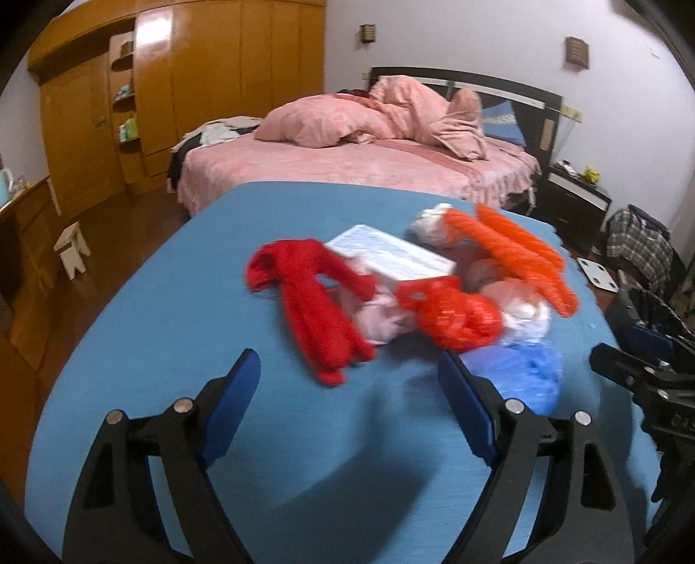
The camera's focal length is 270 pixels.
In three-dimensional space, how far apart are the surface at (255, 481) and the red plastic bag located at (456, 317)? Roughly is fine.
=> ~149 mm.
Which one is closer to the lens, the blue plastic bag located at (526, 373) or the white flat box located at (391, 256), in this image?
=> The blue plastic bag.
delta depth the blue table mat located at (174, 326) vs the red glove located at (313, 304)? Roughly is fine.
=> ~28 mm.
